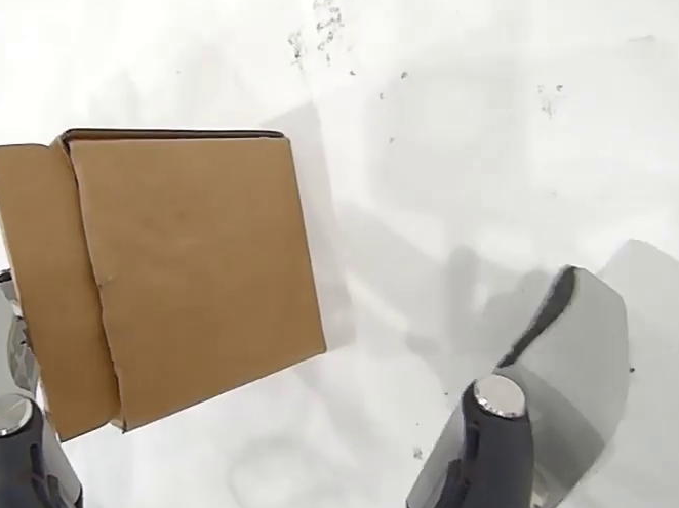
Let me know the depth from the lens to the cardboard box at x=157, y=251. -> I'd say 14.4 centimeters.
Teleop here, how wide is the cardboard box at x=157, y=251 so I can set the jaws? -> About 9.4 centimeters across.
